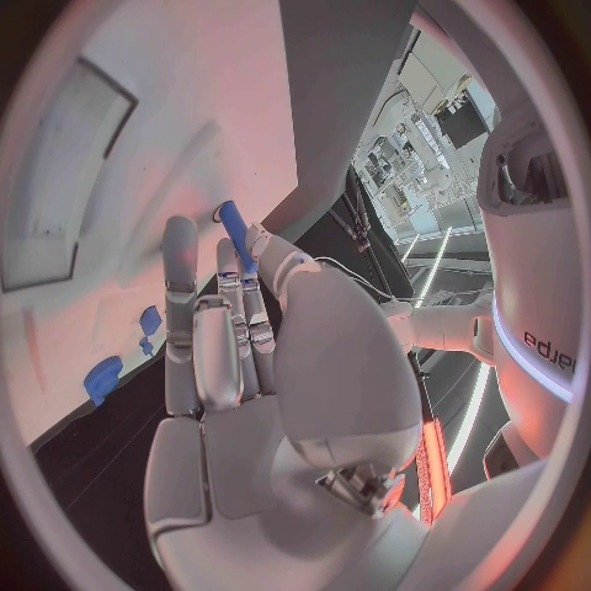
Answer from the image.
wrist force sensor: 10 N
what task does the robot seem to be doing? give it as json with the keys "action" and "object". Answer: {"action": "grasping", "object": "blue cylindrical piece"}
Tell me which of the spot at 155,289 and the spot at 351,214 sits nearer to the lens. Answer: The spot at 155,289.
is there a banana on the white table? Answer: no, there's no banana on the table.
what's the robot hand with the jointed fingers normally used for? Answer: it's used for grasping and handling objects.
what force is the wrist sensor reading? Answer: 10 newtons
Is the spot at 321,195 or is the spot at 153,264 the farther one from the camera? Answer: The spot at 321,195.
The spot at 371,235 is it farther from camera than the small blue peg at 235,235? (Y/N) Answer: Y.
